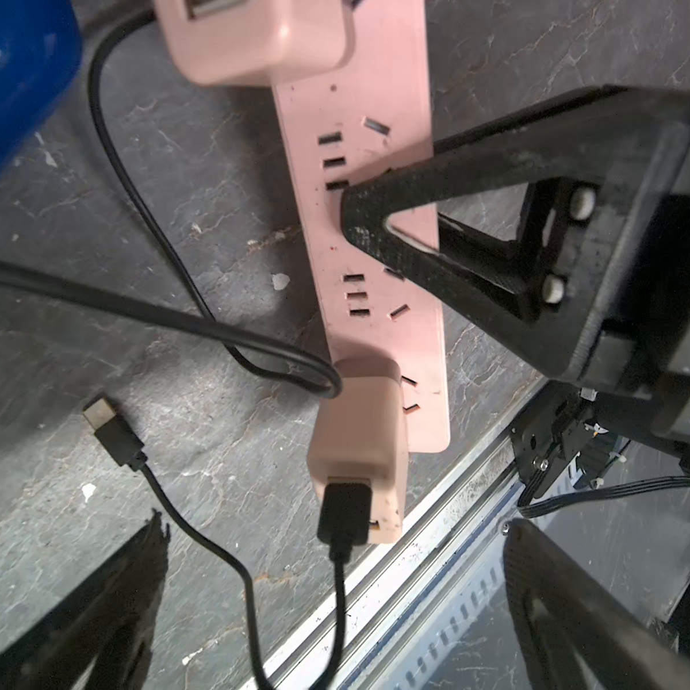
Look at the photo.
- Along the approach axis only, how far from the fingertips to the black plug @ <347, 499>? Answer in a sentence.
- The axial distance from the jaws to the black plug @ <347, 499> is 14 millimetres.
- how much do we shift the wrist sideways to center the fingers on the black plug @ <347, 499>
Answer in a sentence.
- The off-center distance of the black plug @ <347, 499> from the gripper centerline is 3 millimetres to the right.
